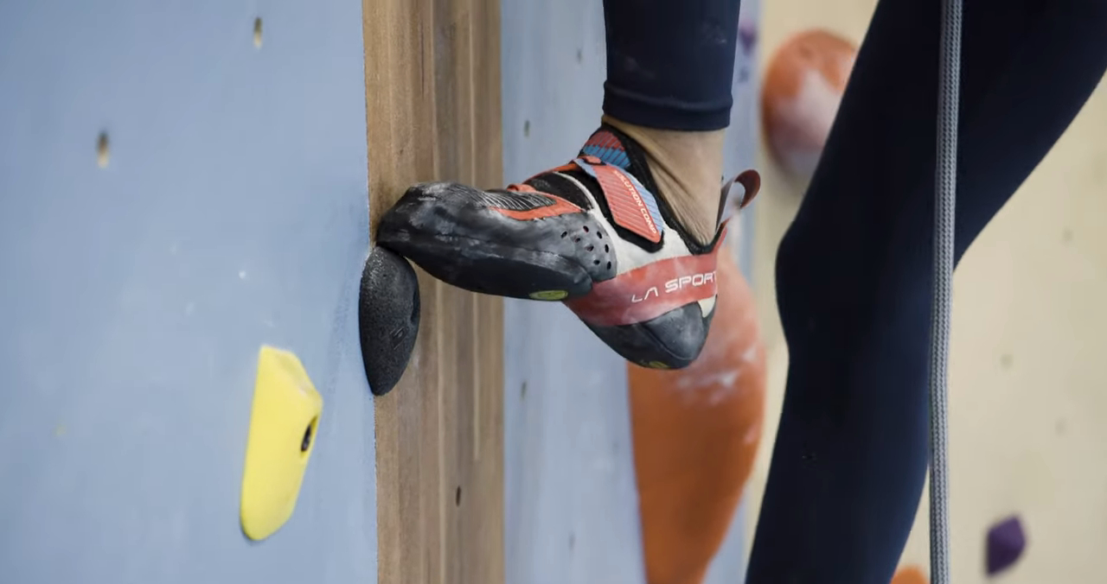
camera range to the orange climbing hold @ column 803, row 97 (meters) ... 1.78
the black climbing hold @ column 387, row 318 depth from viewpoint (meters) ... 1.14
camera depth of the point at column 524, row 331 (meters) ... 1.52
spatial distance the orange climbing hold @ column 803, row 97 to the black climbing hold @ column 387, row 318 (meters) ... 0.80
the yellow climbing hold @ column 277, row 441 depth (from camera) (meters) ... 1.01
foreground pick, the point at column 1090, row 422 vs the la sportiva climbing shoe @ column 576, row 248 ... la sportiva climbing shoe @ column 576, row 248
the point at column 824, row 61 z-depth (meters) ... 1.79
the point at column 281, row 223 depth (meters) ... 1.01
